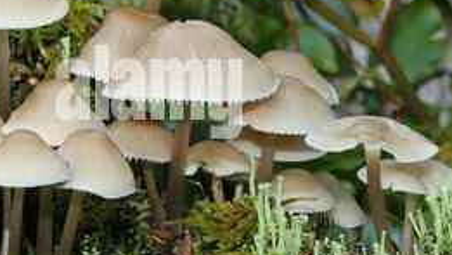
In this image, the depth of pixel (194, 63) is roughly 32.6 cm.
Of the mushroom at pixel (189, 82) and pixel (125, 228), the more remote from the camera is pixel (125, 228).
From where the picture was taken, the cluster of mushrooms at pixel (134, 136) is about 35.5 cm away.
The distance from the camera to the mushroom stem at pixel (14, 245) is 34.2 cm.
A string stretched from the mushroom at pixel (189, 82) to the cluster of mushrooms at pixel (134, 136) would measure 3.7 cm.
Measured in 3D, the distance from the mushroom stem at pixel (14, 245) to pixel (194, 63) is 6.5 cm.
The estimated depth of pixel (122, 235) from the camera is 37.2 cm.
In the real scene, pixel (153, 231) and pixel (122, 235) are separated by 1.8 cm, point to point.
